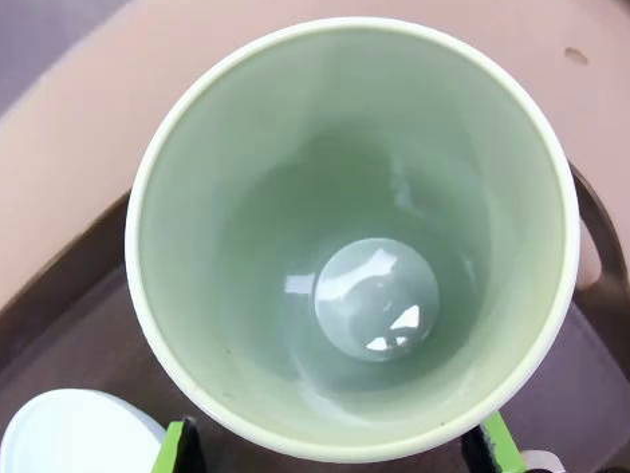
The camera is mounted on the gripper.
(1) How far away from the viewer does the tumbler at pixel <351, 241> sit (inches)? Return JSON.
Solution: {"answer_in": 7.4}
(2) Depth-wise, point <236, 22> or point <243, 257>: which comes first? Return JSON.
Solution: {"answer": "point <243, 257>"}
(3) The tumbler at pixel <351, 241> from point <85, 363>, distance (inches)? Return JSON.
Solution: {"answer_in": 6.3}
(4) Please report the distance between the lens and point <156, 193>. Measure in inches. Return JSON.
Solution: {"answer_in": 3.6}
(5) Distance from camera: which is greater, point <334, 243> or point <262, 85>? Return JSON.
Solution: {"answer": "point <334, 243>"}
